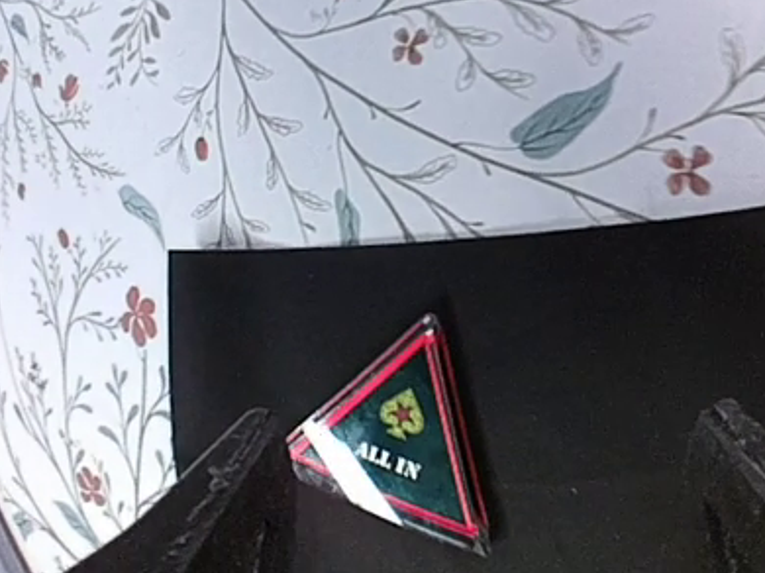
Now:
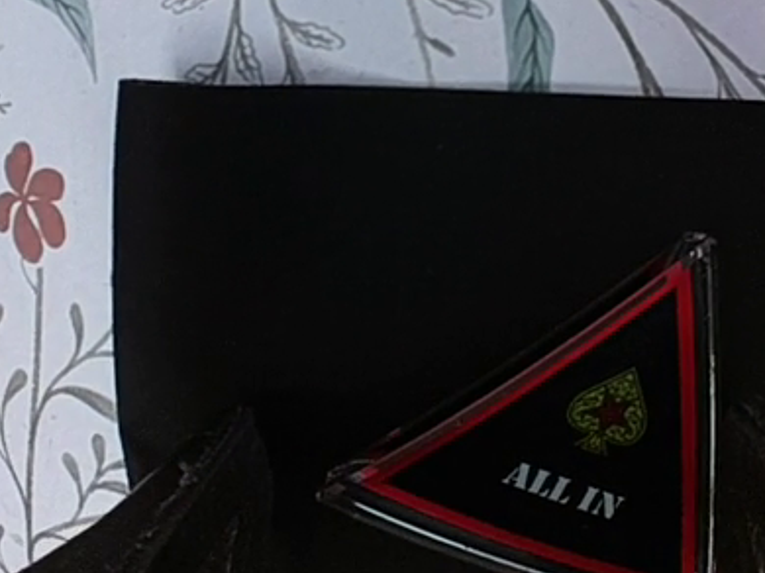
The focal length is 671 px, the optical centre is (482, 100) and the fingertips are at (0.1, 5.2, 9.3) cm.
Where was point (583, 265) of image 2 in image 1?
[378, 332]
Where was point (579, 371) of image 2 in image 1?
[383, 390]
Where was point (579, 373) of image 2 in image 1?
[383, 391]
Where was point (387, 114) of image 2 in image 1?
[285, 262]
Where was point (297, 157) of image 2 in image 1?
[248, 284]
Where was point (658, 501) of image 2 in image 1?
[439, 468]
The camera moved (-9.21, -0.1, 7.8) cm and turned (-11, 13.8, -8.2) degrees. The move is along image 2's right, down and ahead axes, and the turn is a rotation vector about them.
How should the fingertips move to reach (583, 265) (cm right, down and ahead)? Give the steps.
Match in image 1: (378, 332)
Lens distortion: small
Without the rotation = (378, 332) rotated by (11, -13.8, 8.2) degrees = (187, 177)
Shift in x = 187 − 583 = -396 px
Pixels from centre = 187 − 482 = -295 px
Depth = (focal length × move right − pixels from centre × move ahead) / shift = (671 × (-9.21) − (-295) × 7.8) / (-396) = (-6179.91 − (-2301)) / (-396) = -3878.91 / (-396) = 9.8 cm
Right of the camera = (x − centre x) × depth / focal length = (583 − 482) × 9.8 / 671 = 1.5 cm
Down from the camera = (y − centre y) × depth / focal length = (265 − 100) × 9.8 / 671 = 2.4 cm
From the fingertips = (right, down, depth) − fingertips = (1.5, 2.4, 9.8) − (0.1, 5.2, 9.3) = (1.4, -2.8, 0.5) cm
If I closed now, would that point be between the fingertips? no
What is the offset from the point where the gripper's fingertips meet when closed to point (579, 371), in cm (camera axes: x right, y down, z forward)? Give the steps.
Match in image 1: (383, 390)
Lens distortion: significant, but it mostly cancels in the depth
Without the rotation = (383, 390) rotated by (11, -13.8, 8.2) degrees = (187, 234)
Shift in x = 187 − 579 = -392 px
Pixels from centre = 187 − 482 = -295 px
Depth = (focal length × move right − pixels from centre × move ahead) / shift = (671 × (-9.21) − (-295) × 7.8) / (-392) = (-6179.91 − (-2301)) / (-392) = -3878.91 / (-392) = 9.9 cm
Right of the camera ≈ 1.5 cm
Down from the camera ≈ 4.3 cm
From the fingertips = (right, down, depth) − fingertips = (1.5, 4.3, 9.9) − (0.1, 5.2, 9.3) = (1.4, -0.9, 0.6) cm
If I closed now, would that point be between the fingertips? maybe
